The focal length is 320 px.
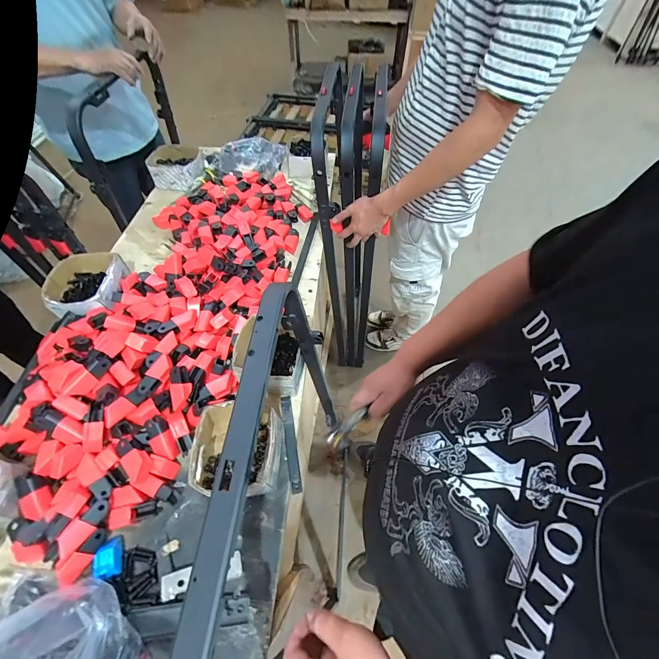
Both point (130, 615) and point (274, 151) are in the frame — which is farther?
point (274, 151)

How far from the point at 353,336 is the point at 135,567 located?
1141 mm

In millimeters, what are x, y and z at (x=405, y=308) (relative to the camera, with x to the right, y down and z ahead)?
(311, -84, 1301)

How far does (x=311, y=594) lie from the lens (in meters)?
1.09

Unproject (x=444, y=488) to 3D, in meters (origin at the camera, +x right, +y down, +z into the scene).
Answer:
(0.093, 0.128, 0.256)

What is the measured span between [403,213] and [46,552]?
43.38 inches

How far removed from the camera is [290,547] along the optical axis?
114.3cm

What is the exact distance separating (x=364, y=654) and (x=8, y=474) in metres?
0.61

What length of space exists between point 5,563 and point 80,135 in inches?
38.81

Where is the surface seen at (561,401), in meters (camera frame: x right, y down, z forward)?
(0.153, 0.047, 0.209)

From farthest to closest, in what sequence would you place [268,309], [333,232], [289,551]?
[289,551] → [333,232] → [268,309]

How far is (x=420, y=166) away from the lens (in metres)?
0.67

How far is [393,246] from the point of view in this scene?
1113 millimetres

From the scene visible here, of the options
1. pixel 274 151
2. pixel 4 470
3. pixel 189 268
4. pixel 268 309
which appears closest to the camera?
pixel 268 309

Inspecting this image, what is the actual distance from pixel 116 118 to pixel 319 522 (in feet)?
5.85

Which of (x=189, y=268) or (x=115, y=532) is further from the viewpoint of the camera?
(x=189, y=268)

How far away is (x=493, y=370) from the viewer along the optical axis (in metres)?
0.28

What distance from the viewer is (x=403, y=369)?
497 mm

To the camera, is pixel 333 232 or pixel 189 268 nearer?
pixel 189 268

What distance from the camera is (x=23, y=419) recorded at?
61.6 cm

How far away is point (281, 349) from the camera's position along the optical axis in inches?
29.14

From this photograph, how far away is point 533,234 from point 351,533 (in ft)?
7.26

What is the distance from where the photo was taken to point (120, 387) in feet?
2.05
